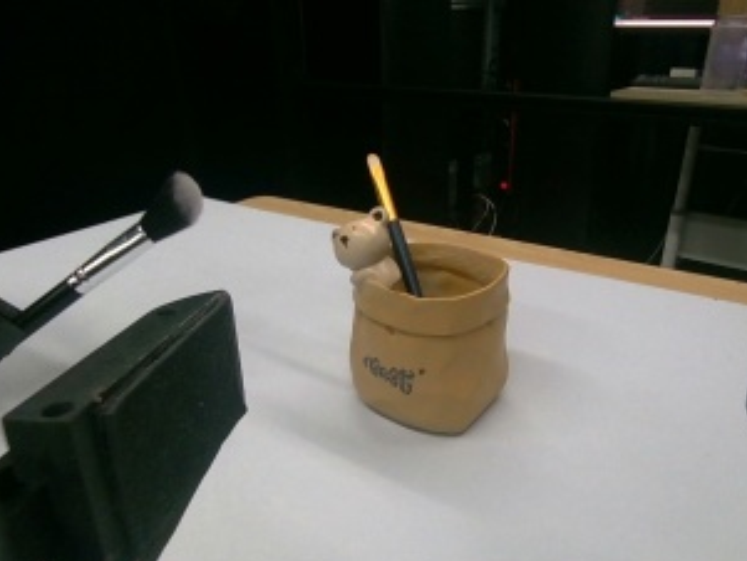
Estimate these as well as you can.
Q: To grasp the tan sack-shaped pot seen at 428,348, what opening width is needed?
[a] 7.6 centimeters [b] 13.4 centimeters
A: a
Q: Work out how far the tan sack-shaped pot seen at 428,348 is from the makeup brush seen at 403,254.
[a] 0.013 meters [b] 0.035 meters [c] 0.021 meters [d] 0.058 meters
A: d
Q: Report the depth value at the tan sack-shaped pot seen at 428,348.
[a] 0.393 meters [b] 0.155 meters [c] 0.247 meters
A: c
